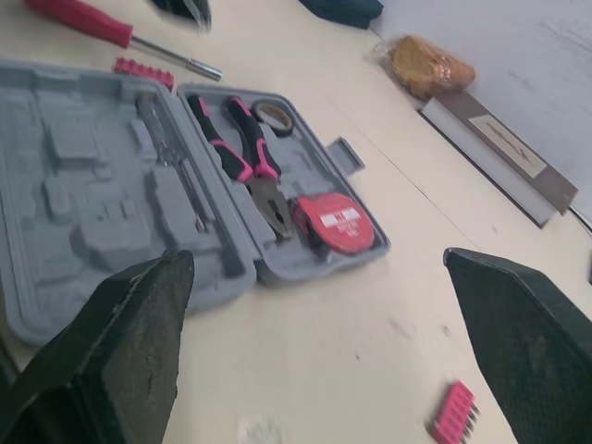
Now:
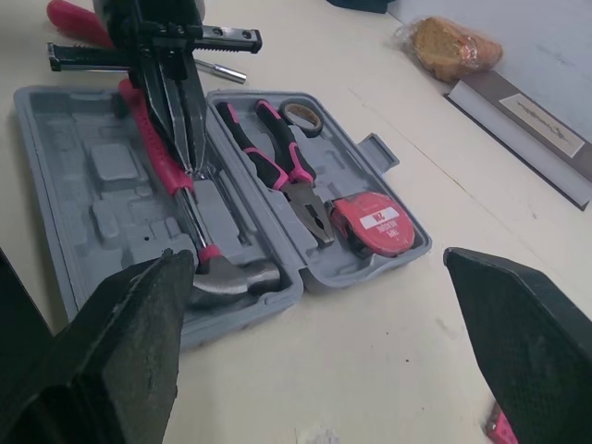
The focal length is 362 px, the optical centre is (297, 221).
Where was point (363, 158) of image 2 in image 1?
[329, 160]
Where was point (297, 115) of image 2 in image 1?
[269, 114]
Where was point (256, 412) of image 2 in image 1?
[198, 397]
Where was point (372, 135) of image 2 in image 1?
[340, 139]
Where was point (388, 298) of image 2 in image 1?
[344, 295]
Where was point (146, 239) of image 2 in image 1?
[99, 218]
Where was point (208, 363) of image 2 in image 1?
hidden
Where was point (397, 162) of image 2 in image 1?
[363, 166]
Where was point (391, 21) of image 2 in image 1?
[372, 37]
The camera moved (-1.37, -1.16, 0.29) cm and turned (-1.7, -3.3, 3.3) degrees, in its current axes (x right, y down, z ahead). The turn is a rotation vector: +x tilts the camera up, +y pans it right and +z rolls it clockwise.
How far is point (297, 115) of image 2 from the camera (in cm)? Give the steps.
Match in image 1: (269, 114)
Lens distortion: small
Corrected for the turn = (269, 114) rotated by (1.7, 3.3, -3.3) degrees = (283, 104)
Parallax in x = 283 - 297 = -14 px
Pixels from centre = 283 - 297 = -14 px
Depth = (focal length * move right - pixels from centre * move ahead) / parallax = (362 * (-1.37) - (-14) * 0.29) / (-14) = (-495.94 - (-4.06)) / (-14) = -491.88 / (-14) = 35.1 cm
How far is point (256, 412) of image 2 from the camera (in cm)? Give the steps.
Match in image 1: (198, 397)
Lens distortion: small
Corrected for the turn = (198, 397) rotated by (1.7, 3.3, -3.3) degrees = (231, 386)
Parallax in y = 386 - 412 = -26 px
Pixels from centre = 386 - 221 = 165 px
Depth = (focal length * move down - pixels from centre * move ahead) / parallax = (362 * (-1.16) - 165 * 0.29) / (-26) = (-419.92 - 47.85) / (-26) = -467.77 / (-26) = 18.0 cm
